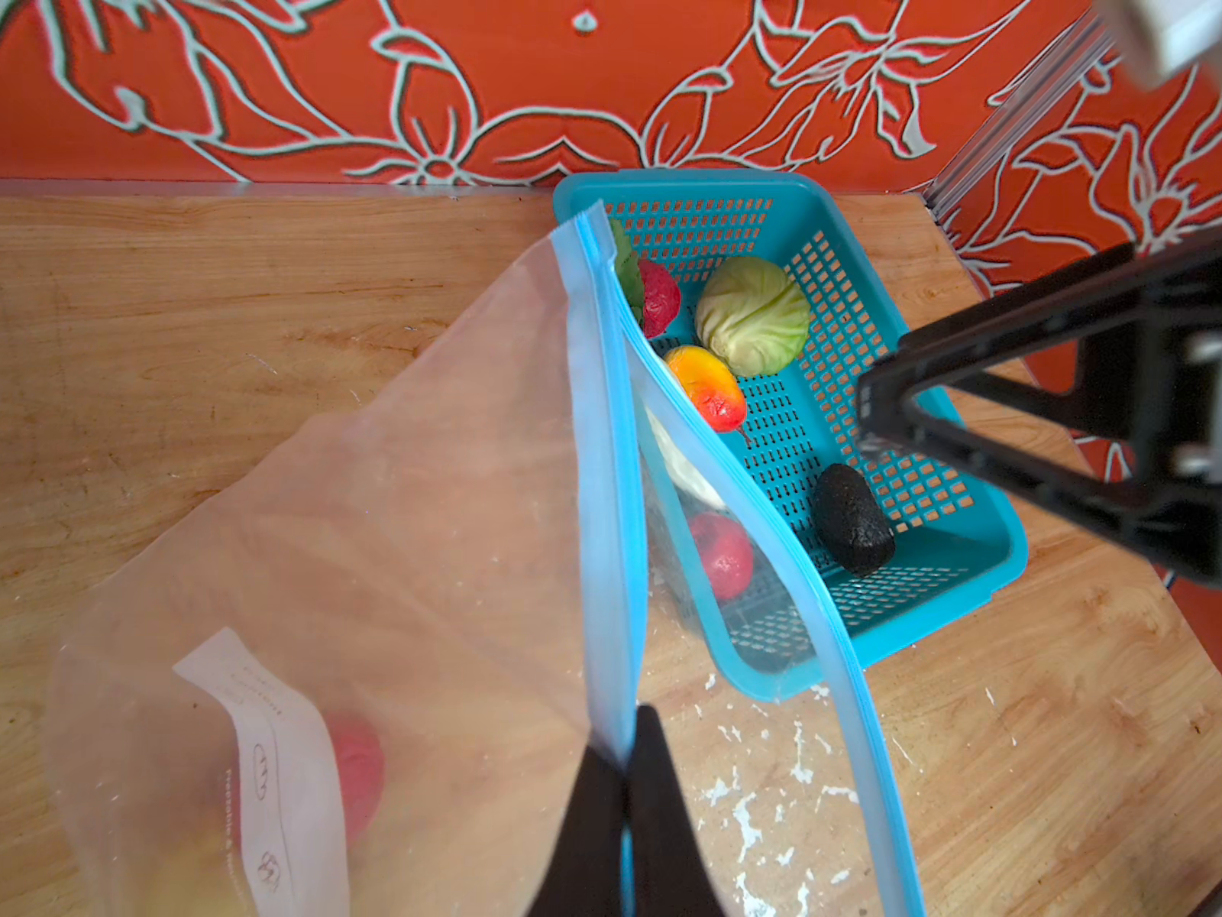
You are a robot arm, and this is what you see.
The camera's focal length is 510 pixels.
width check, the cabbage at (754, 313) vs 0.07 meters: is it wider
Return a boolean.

true

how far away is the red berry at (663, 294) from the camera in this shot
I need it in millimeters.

approx. 429 millimeters

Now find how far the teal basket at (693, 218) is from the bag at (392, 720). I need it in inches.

approx. 16.3 inches

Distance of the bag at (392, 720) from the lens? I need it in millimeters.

approx. 305 millimeters

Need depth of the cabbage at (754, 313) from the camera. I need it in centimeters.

approx. 41.8 centimeters

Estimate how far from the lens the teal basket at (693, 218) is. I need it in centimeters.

approx. 44.5 centimeters

